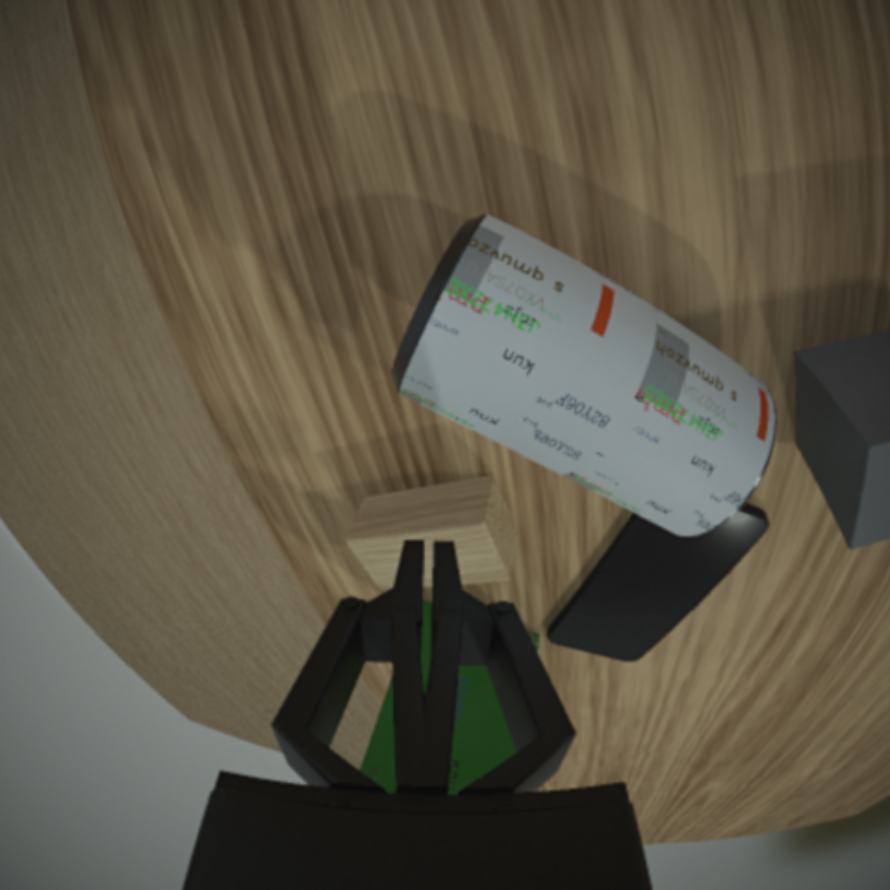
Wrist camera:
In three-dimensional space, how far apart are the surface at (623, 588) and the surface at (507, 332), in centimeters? 18.7 cm
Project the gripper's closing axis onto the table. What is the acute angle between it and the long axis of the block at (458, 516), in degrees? 24°
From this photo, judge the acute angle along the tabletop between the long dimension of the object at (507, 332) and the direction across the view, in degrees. 24°
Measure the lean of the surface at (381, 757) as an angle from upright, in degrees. 0°
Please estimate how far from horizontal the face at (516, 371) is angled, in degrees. 10°
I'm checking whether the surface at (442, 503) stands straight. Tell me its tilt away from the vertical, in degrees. 0°
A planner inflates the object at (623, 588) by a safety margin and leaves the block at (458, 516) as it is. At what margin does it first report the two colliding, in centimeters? 4.9 cm
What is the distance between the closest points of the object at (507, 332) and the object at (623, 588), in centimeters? 1.6 cm
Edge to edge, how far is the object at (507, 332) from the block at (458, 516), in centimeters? 4.7 cm
